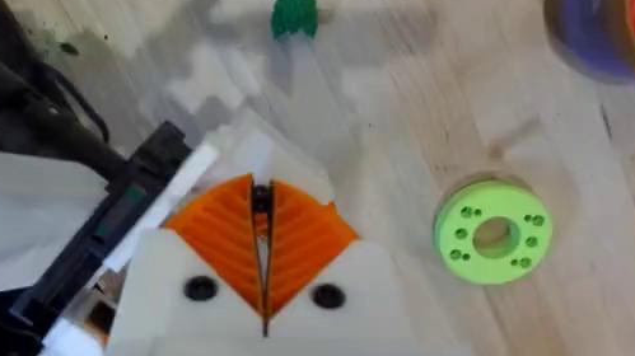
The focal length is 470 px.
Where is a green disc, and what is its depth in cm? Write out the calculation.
Location: (494, 221)
Edge pixels: (434, 232), (551, 232)
Span in the image = 551 - 434 = 117 px
Physical span ~ 9.1 cm
Depth = focal length * physical span / span in the image = 470 * 9.1 / 117 = 36.6 cm
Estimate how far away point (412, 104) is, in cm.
37.0
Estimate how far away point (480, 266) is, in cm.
38.5
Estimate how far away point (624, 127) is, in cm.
36.7
